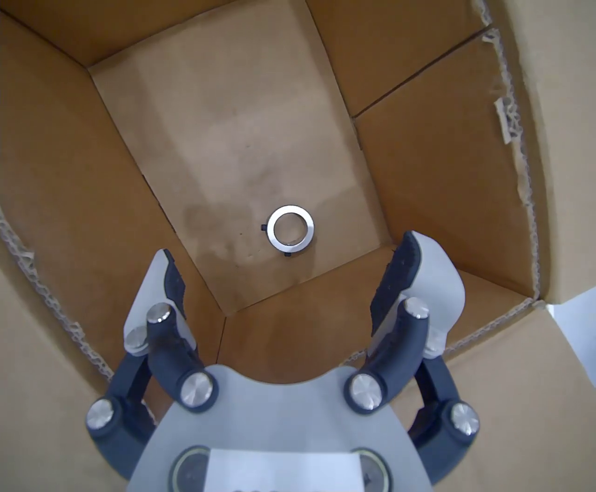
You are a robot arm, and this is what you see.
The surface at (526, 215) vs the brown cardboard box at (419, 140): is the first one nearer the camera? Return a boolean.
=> true
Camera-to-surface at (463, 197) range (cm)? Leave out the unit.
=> 14.3
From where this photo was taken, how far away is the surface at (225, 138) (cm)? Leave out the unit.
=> 21.7
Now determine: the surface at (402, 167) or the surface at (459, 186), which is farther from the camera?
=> surface at (402, 167)
